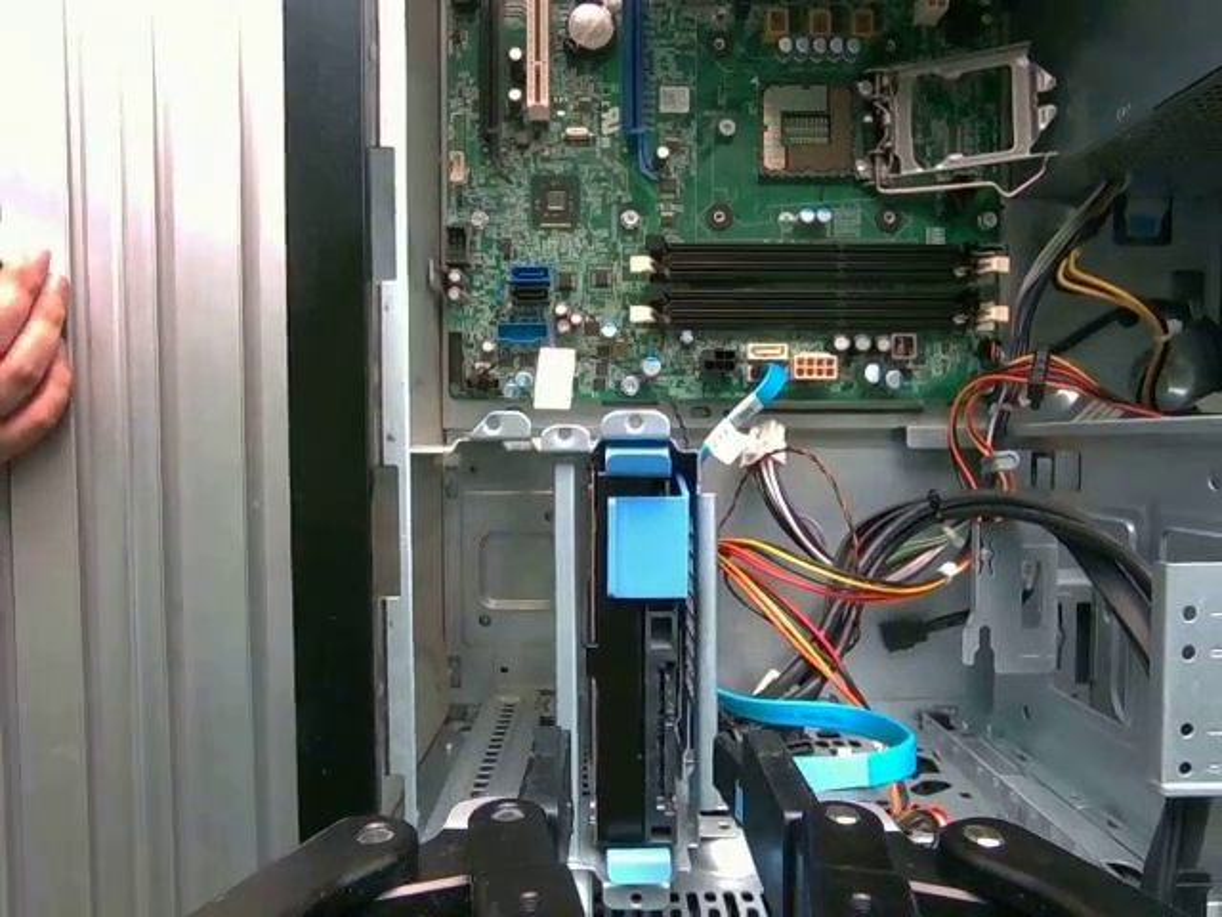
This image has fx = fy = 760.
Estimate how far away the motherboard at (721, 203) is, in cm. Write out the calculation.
Physical size ~ 24.2 cm
Opposite edges: (447, 203), (1001, 203)
Size in the image = 1001 - 447 = 554 px
Distance = focal length * physical size / size in the image = 760 * 24.2 / 554 = 33.2 cm
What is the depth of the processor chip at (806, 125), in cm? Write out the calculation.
Physical size ~ 3.9 cm
Opposite edges: (806, 86), (806, 176)
Size in the image = 176 - 86 = 90 px
Distance = focal length * physical size / size in the image = 760 * 3.9 / 90 = 32.9 cm
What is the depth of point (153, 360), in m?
0.348
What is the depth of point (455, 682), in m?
0.348
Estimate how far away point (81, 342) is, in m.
0.346
